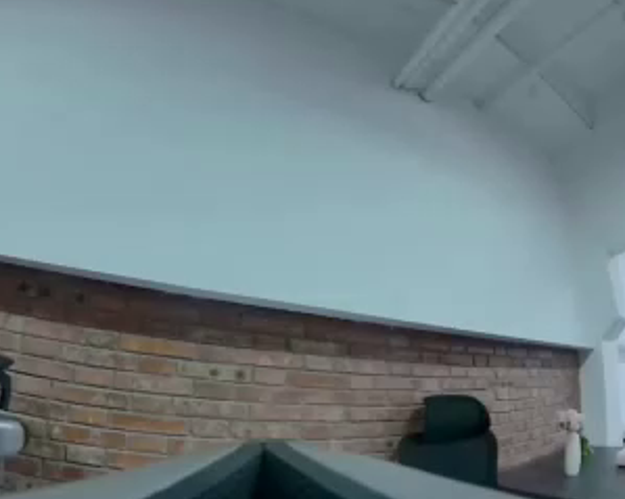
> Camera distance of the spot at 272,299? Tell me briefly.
The distance between the lens and the spot at 272,299 is 94.8 centimetres.
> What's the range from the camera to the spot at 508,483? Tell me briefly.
The spot at 508,483 sits 108.7 centimetres from the camera.
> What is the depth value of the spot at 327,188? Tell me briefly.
Looking through the camera, the spot at 327,188 is about 121.8 centimetres away.
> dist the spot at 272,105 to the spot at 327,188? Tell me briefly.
As the crow flies, the spot at 272,105 to the spot at 327,188 is 43.4 centimetres.
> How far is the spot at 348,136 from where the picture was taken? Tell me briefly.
From the lens, the spot at 348,136 is about 139.7 centimetres away.
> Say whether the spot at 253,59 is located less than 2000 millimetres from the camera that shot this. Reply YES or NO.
YES
